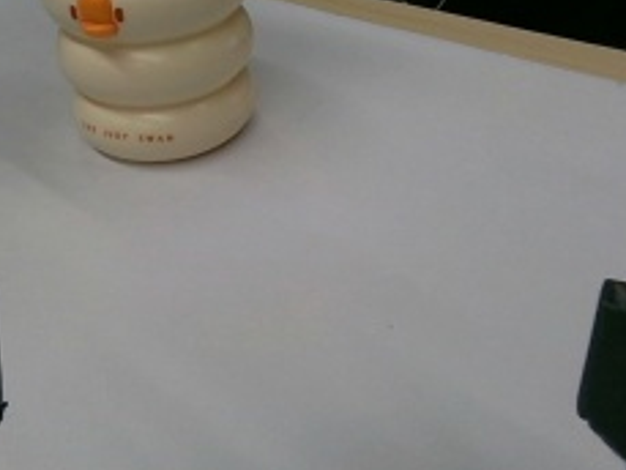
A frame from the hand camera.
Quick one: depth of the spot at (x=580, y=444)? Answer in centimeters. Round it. 19 cm
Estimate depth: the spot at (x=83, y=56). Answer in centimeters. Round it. 27 cm
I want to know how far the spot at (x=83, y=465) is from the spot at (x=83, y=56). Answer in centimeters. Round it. 19 cm
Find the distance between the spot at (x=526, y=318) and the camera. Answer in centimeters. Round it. 23 cm
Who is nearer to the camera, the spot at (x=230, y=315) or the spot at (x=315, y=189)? The spot at (x=230, y=315)
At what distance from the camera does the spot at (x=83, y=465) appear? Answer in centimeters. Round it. 18 cm
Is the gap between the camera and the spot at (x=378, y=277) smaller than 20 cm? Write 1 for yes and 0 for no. 0
